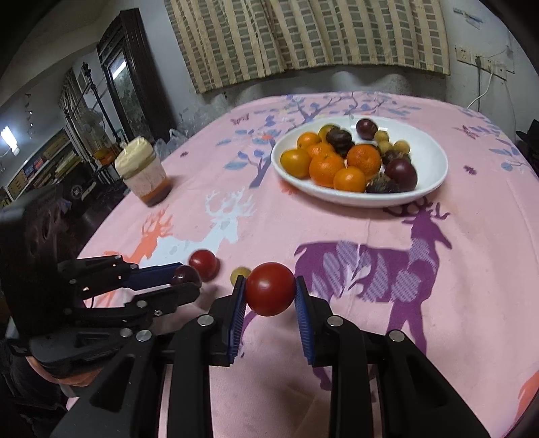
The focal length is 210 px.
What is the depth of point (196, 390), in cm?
4.3
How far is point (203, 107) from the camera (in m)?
1.116
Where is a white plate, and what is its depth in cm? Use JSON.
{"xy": [429, 158], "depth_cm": 21.6}
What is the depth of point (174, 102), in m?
1.268
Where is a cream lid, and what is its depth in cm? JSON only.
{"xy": [139, 149], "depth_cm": 28.6}
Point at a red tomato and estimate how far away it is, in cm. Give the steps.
Pixel: (270, 286)
Opposite edges: (245, 289), (295, 289)
Size in pixels = 295 - 245 = 50 px
Actual size ≈ 2.7 cm
Distance = focal length · actual size / size in pixels = 210 · 2.7 / 50 = 11.3 cm
